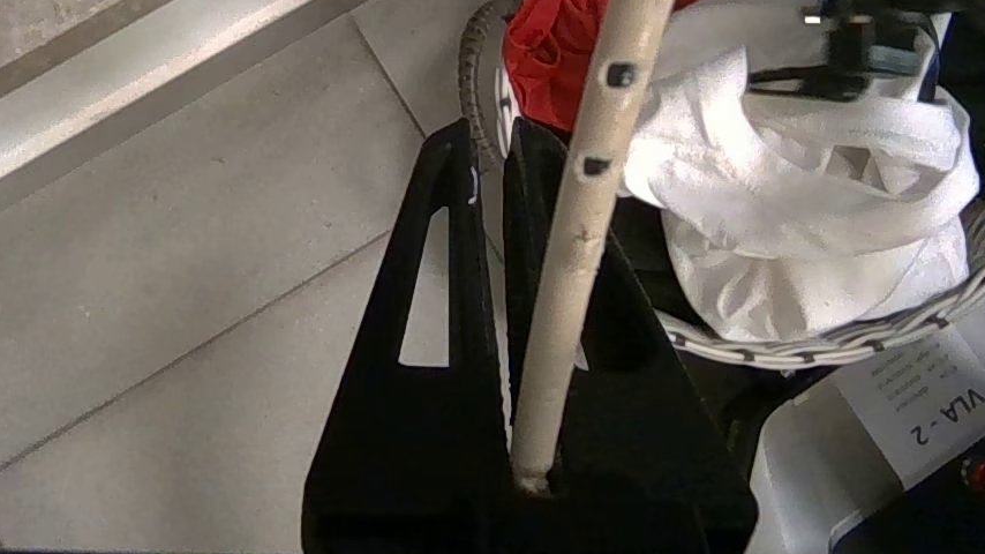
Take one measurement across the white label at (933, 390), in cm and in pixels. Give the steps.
Real size ≈ 9.9 cm
Opposite edges: (869, 433), (978, 360)
Size in pixels = √((978 - 869)² + (433 - 360)²) = 131 px
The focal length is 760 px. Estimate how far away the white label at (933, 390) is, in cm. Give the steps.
Distance = focal length · real size / size in pixels = 760 · 9.9 / 131 = 57.4 cm
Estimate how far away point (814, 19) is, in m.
0.38
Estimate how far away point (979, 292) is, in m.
0.47
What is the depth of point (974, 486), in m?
0.54
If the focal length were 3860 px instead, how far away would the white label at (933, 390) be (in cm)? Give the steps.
Distance = focal length · real size / size in pixels = 3860 · 9.9 / 131 = 291.7 cm
